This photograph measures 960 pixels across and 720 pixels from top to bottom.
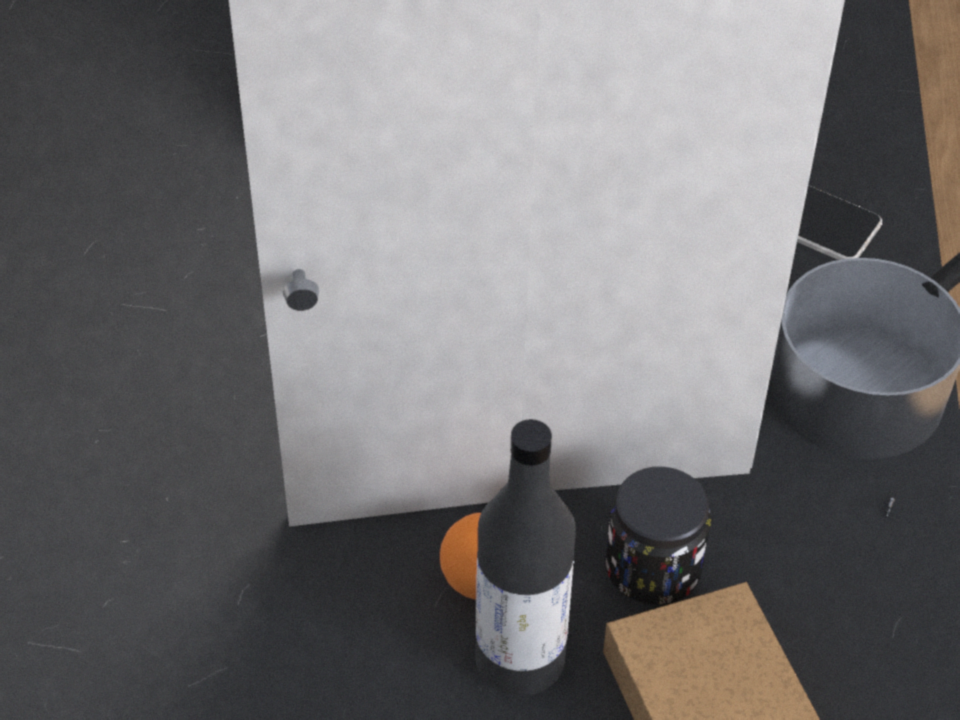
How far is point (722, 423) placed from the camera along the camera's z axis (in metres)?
1.64

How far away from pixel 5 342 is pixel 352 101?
64.8 centimetres

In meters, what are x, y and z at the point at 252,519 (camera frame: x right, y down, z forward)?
(-0.205, 0.143, 1.659)

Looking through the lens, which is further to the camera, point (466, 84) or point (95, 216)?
point (95, 216)

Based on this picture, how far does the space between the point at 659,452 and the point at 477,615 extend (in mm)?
258

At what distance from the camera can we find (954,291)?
2.98 metres

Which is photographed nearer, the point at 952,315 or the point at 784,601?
the point at 784,601

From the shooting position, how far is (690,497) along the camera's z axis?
1559mm

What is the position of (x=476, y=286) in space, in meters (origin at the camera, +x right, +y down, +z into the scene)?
(-0.003, -0.058, 1.453)

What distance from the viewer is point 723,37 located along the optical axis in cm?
130.3

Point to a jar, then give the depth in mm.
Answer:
[658, 535], 1533 mm

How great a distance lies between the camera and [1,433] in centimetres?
172.1

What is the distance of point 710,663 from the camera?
1512mm

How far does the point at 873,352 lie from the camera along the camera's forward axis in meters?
1.79

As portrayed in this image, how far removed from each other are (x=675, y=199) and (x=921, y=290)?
16.76 inches

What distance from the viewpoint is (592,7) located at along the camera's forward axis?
1270mm

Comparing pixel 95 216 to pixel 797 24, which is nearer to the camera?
pixel 797 24

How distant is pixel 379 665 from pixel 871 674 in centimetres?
41.6
